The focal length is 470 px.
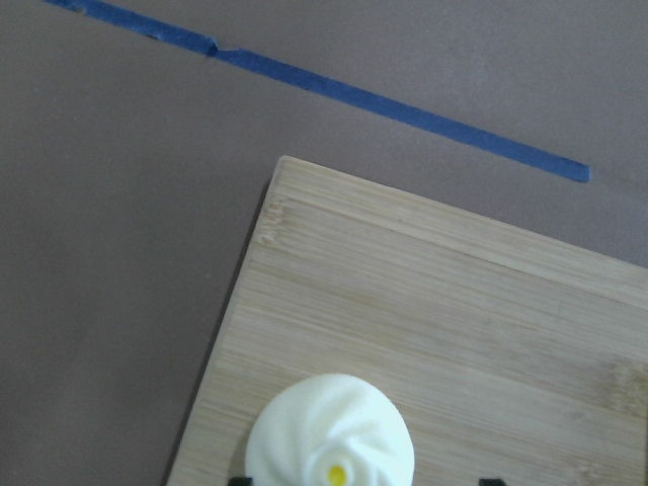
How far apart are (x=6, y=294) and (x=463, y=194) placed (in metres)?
0.208

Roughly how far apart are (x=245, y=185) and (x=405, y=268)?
82mm

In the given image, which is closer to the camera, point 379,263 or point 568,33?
point 379,263

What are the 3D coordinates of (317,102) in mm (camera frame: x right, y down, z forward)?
(-4, -68, 228)

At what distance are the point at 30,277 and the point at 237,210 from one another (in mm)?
92

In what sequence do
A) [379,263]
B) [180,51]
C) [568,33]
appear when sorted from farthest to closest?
[568,33], [180,51], [379,263]

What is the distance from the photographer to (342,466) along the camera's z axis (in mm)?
151

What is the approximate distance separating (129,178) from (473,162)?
163 millimetres

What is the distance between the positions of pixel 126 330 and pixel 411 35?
0.647ft

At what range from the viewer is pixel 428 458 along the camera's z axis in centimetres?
18.8

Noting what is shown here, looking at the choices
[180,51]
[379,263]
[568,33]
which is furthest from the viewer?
[568,33]

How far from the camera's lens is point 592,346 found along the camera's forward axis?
8.00 inches

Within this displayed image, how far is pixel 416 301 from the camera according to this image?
0.200 m

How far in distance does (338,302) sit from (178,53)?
14.2cm

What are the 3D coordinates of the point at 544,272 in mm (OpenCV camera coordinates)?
(97, 14, 208)

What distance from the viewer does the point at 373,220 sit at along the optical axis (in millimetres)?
205

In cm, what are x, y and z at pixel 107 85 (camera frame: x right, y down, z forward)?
(-10.2, -7.3, 21.9)

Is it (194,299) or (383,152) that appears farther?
(383,152)

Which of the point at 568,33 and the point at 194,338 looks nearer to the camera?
the point at 194,338

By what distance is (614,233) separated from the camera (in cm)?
23.0

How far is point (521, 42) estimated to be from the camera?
0.246 metres

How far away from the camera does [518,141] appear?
0.235 meters

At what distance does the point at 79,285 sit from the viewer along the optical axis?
7.93 inches
